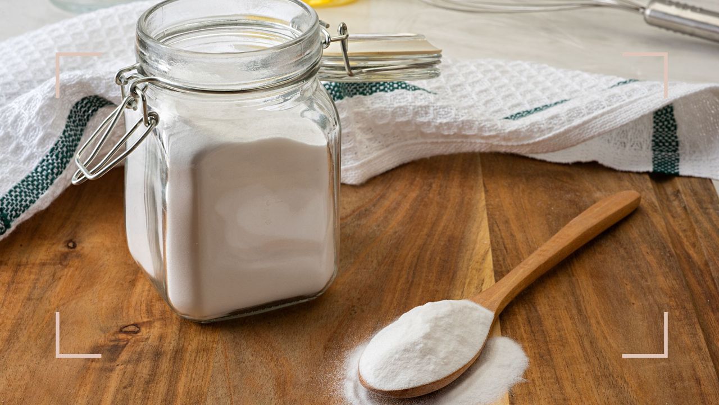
* **depth reading for the wooden spoon:** 22.2 in
